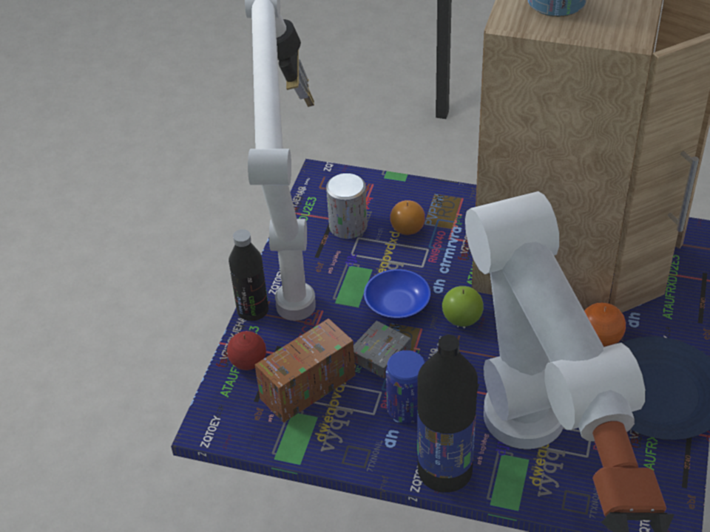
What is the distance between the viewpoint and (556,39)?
1727 millimetres

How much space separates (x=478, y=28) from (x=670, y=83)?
2510 mm

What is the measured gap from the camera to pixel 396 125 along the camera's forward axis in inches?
149.99

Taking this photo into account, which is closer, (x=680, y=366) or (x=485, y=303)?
(x=680, y=366)

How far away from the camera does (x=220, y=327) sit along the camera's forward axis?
10.552 feet

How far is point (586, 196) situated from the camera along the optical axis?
6.267 feet

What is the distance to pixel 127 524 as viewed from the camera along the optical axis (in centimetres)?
278.4

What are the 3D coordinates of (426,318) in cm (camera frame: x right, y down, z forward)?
(12.9, 9.5, 210.2)

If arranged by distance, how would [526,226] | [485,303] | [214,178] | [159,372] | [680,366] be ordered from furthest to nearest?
[214,178], [159,372], [485,303], [680,366], [526,226]

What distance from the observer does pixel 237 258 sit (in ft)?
6.614

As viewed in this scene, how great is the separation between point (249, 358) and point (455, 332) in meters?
0.371

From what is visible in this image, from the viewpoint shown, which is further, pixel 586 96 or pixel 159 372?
pixel 159 372

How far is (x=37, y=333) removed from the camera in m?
3.227

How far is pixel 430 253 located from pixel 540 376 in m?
0.463

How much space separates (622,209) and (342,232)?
0.568 metres

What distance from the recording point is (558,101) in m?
1.794

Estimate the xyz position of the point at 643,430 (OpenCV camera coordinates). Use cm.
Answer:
(46.7, 26.7, 189.0)
